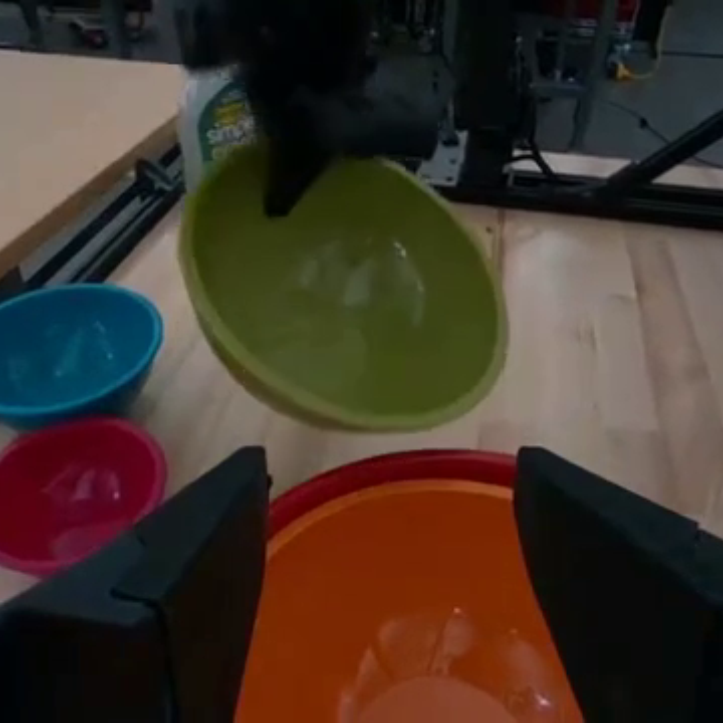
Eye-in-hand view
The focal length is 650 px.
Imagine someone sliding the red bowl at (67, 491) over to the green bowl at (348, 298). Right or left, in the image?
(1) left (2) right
2
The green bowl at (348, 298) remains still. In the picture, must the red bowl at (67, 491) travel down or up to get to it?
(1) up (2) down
1
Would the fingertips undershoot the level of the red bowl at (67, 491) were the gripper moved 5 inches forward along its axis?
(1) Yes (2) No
1
